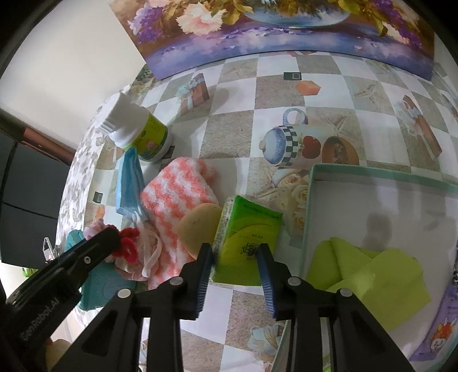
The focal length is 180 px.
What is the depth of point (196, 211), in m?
0.143
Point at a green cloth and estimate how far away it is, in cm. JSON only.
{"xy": [369, 275], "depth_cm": 10.1}
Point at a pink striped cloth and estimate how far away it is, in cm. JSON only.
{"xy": [177, 197], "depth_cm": 16.5}
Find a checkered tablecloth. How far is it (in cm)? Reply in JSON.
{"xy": [275, 94], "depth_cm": 18.8}
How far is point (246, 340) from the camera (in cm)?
13.4
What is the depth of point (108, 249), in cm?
10.4
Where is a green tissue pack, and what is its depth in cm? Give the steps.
Position in the image: (248, 232)
Opposite edges: (233, 284), (255, 203)
Apparent size = sqrt((255 - 233)^2 + (284 - 203)^2) = 84 px
Real size: about 6.4 cm
Distance from the camera = focal length * real size / apparent size = 180 * 6.4 / 84 = 13.7 cm
